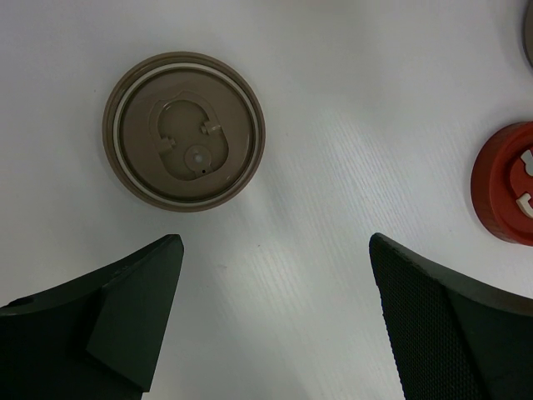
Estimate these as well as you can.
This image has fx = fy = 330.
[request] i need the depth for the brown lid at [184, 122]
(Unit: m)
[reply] About 0.248 metres.
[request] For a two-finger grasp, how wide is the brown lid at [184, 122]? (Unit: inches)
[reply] About 4.6 inches.
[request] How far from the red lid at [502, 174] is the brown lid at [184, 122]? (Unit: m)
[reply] About 0.276 metres.
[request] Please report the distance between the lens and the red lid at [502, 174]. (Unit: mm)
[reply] About 285 millimetres.
